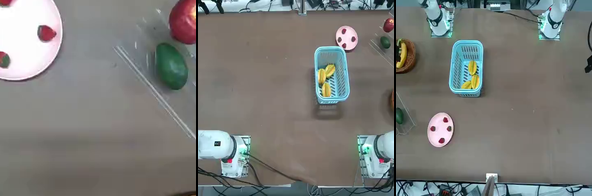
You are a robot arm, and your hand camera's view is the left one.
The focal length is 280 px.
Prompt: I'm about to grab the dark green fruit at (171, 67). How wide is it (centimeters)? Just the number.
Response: 5.6

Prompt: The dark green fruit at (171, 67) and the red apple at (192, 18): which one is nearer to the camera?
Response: red apple

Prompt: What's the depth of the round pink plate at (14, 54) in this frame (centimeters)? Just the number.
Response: 57.2

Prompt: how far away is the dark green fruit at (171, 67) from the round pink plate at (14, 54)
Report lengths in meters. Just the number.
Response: 0.319

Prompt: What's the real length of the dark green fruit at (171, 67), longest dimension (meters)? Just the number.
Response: 0.098

